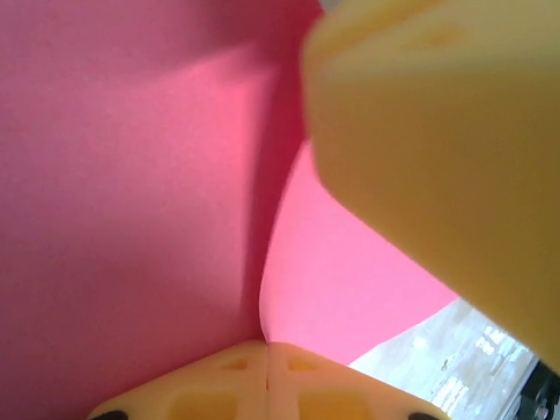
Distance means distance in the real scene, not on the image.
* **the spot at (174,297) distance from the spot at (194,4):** 4.4 cm
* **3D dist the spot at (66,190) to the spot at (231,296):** 3.7 cm
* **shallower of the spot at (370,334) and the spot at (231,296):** The spot at (231,296)
